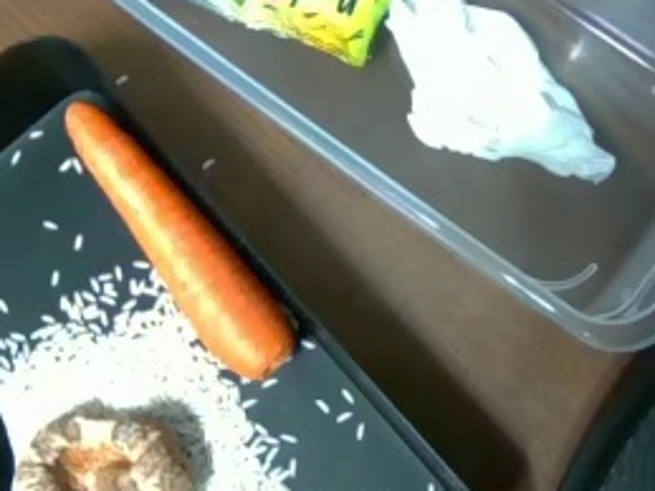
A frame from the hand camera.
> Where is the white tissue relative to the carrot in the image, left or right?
right
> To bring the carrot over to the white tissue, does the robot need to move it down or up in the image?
up
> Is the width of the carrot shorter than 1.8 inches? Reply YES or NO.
YES
